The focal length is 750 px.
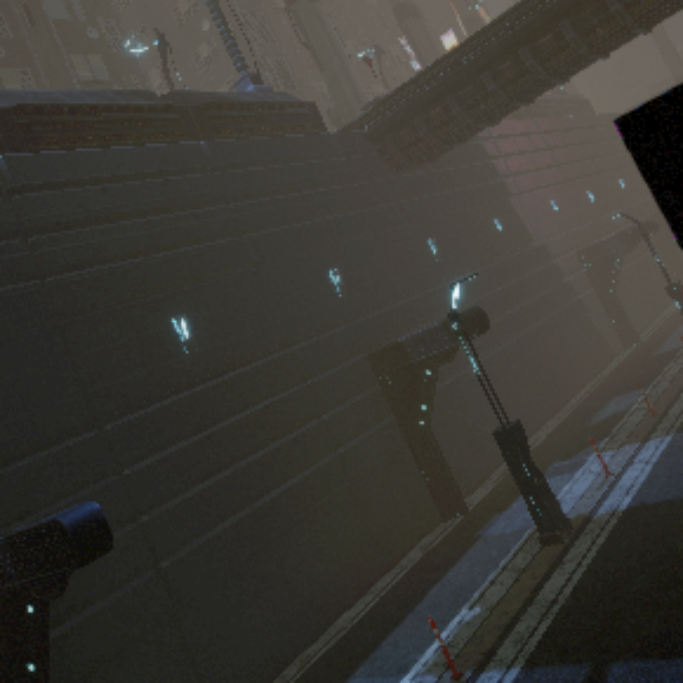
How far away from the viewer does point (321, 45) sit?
3422cm

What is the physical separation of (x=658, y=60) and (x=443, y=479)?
225ft

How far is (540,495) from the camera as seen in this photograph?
53.1ft

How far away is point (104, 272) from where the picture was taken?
15.8 m

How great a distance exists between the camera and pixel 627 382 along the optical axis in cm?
2852

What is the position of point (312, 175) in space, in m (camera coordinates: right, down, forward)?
(-0.95, -5.14, 22.51)

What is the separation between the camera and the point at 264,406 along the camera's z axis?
18.0m

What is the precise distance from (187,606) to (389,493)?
23.1 feet

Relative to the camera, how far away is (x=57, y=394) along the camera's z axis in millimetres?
14343

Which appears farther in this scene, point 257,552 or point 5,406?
point 257,552

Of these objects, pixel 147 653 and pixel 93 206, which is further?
pixel 93 206

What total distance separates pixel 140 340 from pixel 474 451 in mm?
12077

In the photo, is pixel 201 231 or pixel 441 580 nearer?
pixel 441 580

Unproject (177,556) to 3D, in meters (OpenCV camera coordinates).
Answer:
(-3.23, 4.09, 15.00)

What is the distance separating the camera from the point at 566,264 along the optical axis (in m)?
34.3

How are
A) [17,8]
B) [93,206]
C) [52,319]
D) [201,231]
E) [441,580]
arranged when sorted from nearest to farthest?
[52,319] → [93,206] → [441,580] → [201,231] → [17,8]

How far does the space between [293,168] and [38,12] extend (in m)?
16.0

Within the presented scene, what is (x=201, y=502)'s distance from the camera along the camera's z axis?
51.8 ft

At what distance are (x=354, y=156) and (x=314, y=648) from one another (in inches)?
592

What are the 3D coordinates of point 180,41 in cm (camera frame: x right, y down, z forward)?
(-953, -1772, 4191)

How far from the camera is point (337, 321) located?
21391 mm

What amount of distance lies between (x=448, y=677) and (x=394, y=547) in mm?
7196

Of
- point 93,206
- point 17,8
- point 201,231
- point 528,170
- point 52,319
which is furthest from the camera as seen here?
point 528,170
